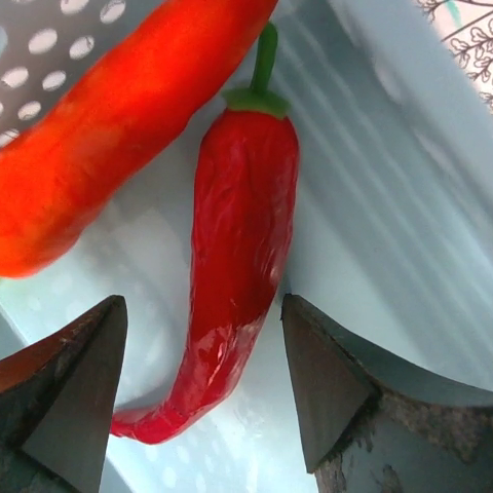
Q: Gripper pointing at the red chili pepper at (249, 149) with under 0.9 in of offset from its axis?
A: no
Q: lateral offset of the carrot at (121, 113) from the gripper fingers (inches)?
A: Estimate: 0.8 in left.
Q: Would moving the gripper 1 in in its pointing direction leave it still before the red chili pepper at (249, 149)?
A: no
